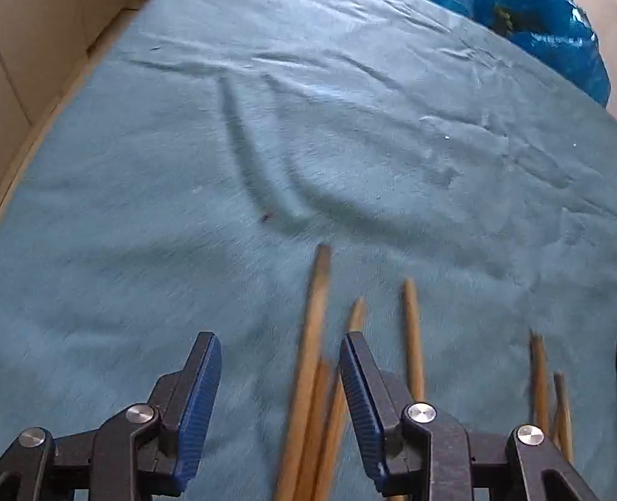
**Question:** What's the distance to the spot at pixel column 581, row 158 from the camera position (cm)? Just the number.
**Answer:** 29.6

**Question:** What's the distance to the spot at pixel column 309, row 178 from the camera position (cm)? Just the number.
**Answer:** 19.6

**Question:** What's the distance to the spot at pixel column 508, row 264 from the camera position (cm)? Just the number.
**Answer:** 21.2

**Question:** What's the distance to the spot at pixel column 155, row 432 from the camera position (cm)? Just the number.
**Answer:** 7.8

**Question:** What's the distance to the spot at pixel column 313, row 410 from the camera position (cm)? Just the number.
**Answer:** 15.1

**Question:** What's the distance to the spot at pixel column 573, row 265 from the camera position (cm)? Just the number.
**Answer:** 23.3

